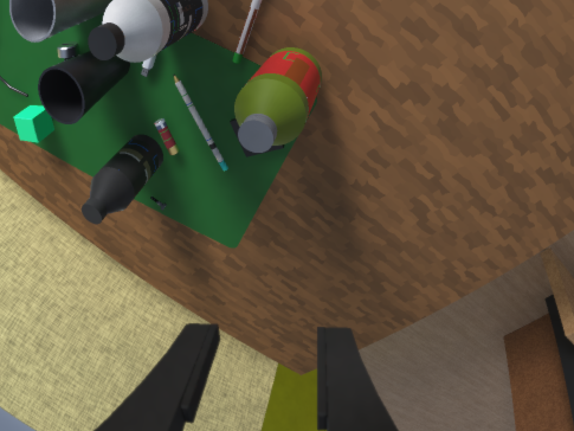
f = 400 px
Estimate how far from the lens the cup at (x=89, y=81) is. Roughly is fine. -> 38 centimeters.
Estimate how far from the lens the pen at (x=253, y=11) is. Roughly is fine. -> 39 centimeters.
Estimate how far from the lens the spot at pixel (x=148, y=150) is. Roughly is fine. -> 51 centimeters.
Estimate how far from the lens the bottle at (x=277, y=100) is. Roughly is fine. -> 33 centimeters.
